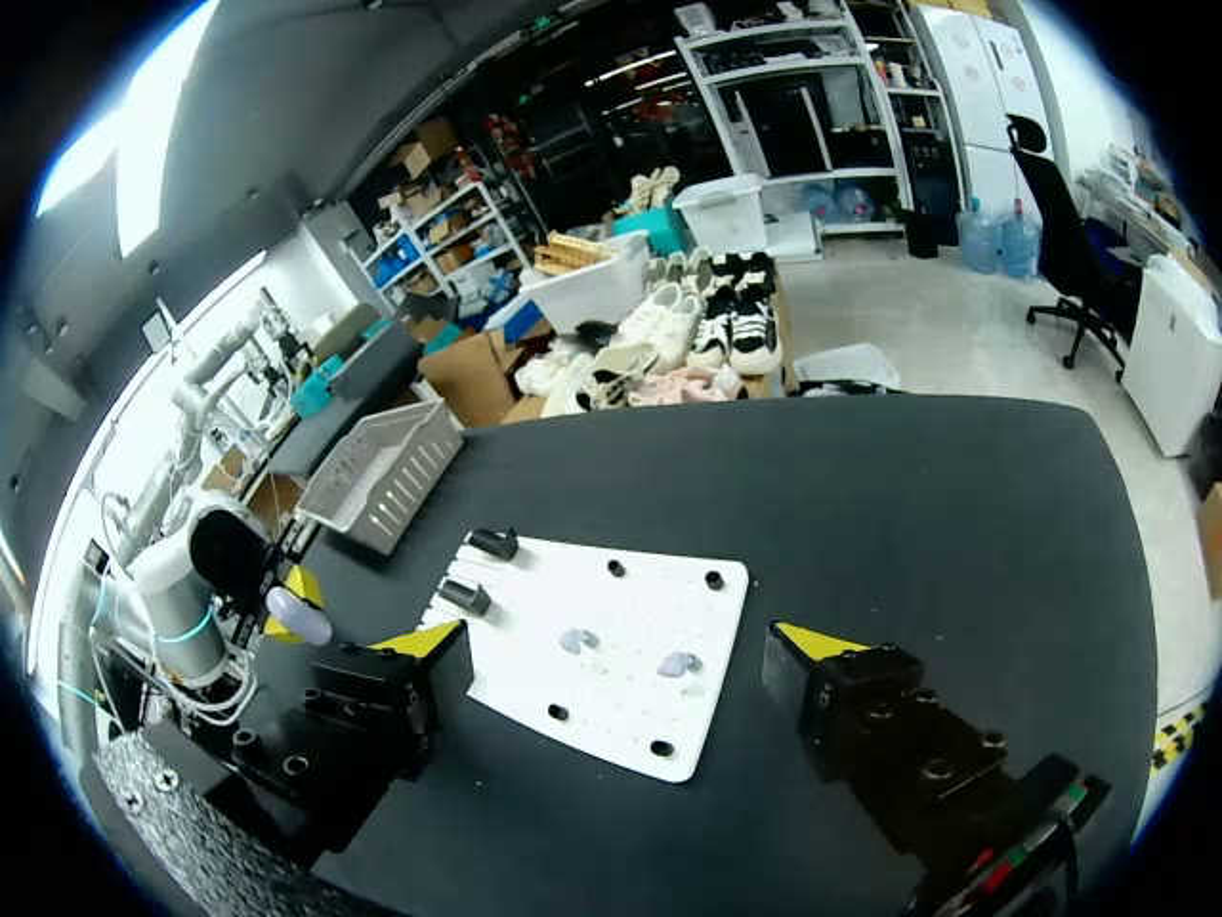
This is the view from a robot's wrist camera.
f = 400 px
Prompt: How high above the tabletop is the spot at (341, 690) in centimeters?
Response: 22.0 cm

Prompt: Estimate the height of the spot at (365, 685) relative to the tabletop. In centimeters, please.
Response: 21.9 cm

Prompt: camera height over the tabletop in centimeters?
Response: 26.3 cm

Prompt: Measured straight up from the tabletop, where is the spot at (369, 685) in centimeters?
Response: 21.8 cm

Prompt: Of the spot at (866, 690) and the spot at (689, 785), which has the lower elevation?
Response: the spot at (689, 785)

